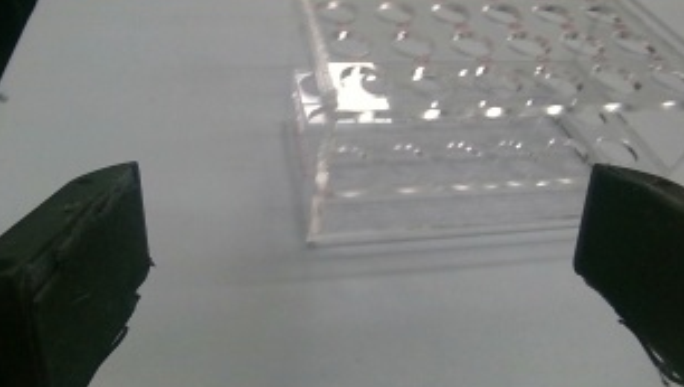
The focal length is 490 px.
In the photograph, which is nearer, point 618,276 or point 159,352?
point 618,276

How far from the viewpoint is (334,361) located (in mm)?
170

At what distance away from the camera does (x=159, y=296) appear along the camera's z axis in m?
0.176

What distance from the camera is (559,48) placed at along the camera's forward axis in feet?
0.638

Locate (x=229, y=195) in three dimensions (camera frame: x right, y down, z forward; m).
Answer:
(-0.050, 0.001, 0.212)

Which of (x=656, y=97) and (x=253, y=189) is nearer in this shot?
(x=656, y=97)

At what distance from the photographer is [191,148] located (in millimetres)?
228

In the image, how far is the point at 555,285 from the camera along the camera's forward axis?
0.674 ft

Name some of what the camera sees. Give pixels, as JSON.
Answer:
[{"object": "clear rack", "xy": [508, 119]}]

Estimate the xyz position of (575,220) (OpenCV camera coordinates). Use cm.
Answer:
(10.7, 1.2, 23.1)

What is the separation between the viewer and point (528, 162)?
0.200 metres

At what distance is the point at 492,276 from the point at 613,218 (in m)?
0.117

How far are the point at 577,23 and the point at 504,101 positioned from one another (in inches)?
2.88

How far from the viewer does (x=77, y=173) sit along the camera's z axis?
20.9 cm

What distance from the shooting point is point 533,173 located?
8.01 inches

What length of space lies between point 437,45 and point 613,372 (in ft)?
0.443

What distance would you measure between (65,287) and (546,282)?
0.615 feet

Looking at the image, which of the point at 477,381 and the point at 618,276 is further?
the point at 477,381
